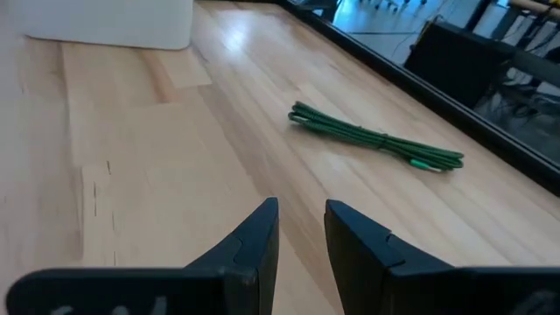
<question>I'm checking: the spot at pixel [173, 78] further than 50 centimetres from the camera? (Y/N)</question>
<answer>N</answer>
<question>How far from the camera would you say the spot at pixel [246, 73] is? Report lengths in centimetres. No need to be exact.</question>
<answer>roughly 34 centimetres</answer>
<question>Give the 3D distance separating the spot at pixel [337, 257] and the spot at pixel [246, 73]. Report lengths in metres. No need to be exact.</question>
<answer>roughly 0.29 metres</answer>
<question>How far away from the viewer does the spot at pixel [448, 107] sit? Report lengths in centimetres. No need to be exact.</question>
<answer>roughly 35 centimetres</answer>
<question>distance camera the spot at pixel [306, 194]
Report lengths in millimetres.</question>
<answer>roughly 217 millimetres</answer>
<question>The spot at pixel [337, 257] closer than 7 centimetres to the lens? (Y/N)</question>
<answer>N</answer>
